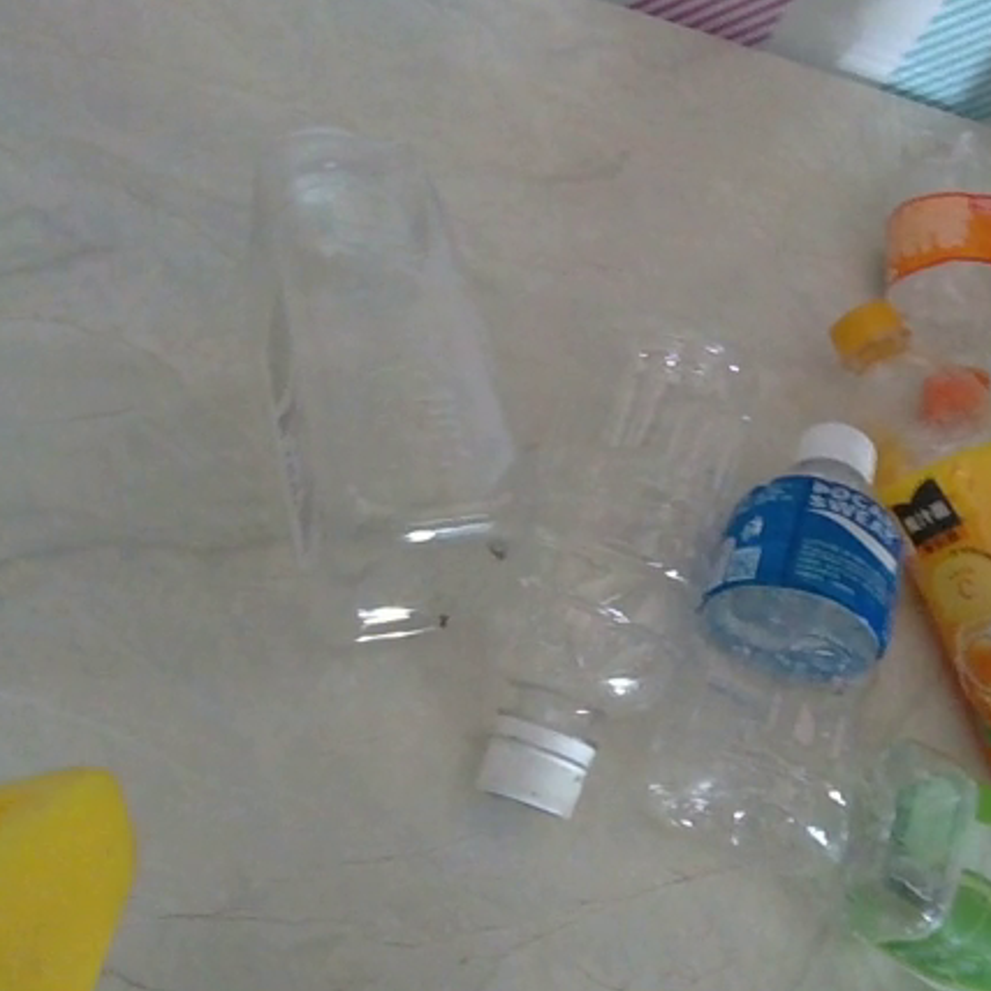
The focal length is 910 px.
Query: If this scene were split into depth-ordered layers for compositing, would the layer for the orange-labelled bottle at (945, 262) sit above the layer for the blue-labelled bottle at (799, 575)?
Options: no | yes
Result: no
Query: Which direction should the blue-labelled bottle at (799, 575) be pushed, away from the camera or toward the camera, so it ends up the same distance from the lens as the orange-labelled bottle at (945, 262)?
Options: toward the camera | away from the camera
Result: away from the camera
